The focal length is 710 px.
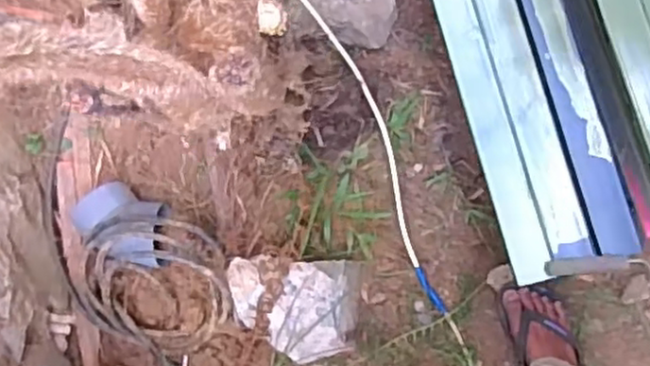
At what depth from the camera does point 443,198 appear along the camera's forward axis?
4.260ft

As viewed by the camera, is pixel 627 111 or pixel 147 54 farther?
pixel 627 111

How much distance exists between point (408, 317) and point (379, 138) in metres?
0.329

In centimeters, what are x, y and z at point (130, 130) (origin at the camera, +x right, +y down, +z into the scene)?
(-37.6, -10.0, 138.9)

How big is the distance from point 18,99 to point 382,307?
2.548ft

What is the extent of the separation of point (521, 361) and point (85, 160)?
90.4 centimetres

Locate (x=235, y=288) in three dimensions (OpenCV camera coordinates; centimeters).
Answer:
(-15.6, 18.8, 124.8)

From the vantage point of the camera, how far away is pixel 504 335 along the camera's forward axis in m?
1.247

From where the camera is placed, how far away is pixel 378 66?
4.340ft

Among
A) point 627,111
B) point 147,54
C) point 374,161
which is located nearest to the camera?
point 147,54

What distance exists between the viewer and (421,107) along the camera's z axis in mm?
1309

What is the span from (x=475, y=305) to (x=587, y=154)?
38.7 centimetres

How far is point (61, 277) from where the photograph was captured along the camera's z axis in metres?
1.389

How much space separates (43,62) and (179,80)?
214 mm

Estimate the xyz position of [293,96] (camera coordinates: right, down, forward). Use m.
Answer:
(-0.039, -0.108, 0.892)

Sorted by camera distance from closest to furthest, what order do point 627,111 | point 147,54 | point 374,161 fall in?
point 147,54
point 627,111
point 374,161

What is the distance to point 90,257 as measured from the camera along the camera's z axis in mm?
1328

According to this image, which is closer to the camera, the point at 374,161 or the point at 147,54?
the point at 147,54

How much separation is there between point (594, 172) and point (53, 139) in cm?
98.4

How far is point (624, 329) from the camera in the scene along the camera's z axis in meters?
1.235

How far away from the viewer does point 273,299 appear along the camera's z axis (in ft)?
3.970

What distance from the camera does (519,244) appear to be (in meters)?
1.024
